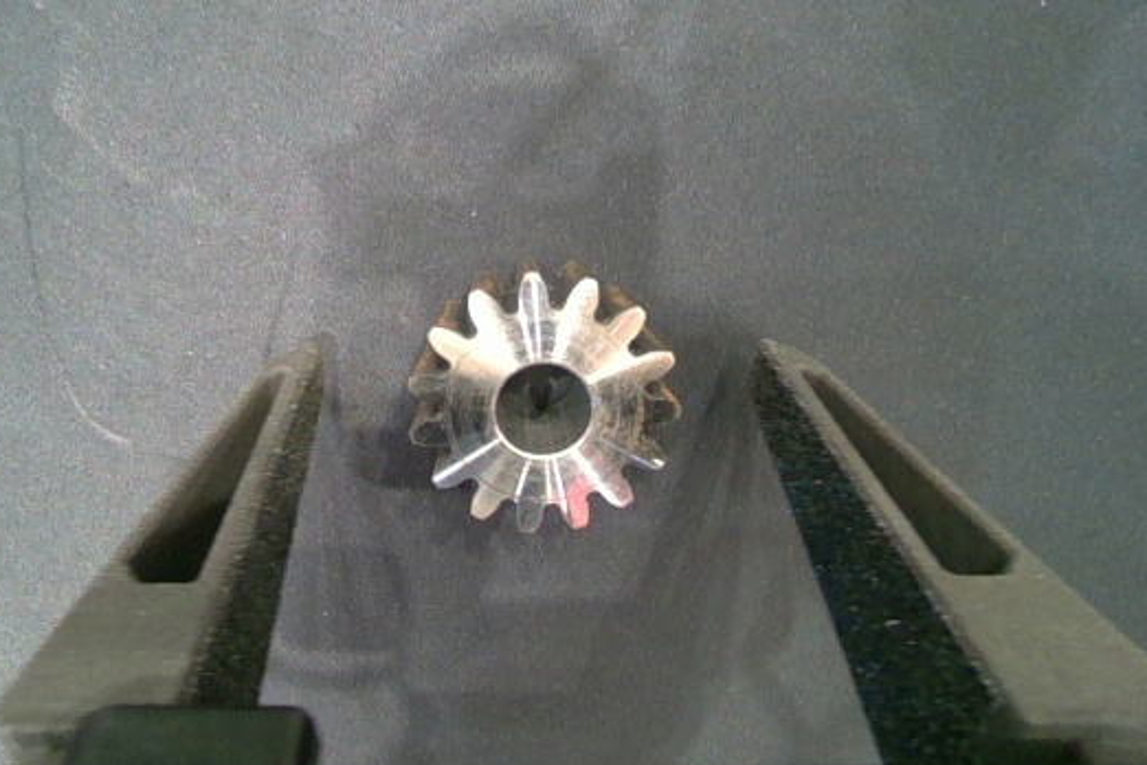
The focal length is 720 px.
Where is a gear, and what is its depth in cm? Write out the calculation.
Location: (537, 387)
Opposite edges: (420, 408), (665, 387)
Apparent span = √((665 - 420)² + (408 - 387)²) = 246 px
True span ≈ 4.0 cm
Depth = focal length × true span / apparent span = 720 × 4.0 / 246 = 11.7 cm
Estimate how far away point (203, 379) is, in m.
0.137
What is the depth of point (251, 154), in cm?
12.5
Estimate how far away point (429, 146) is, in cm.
12.3
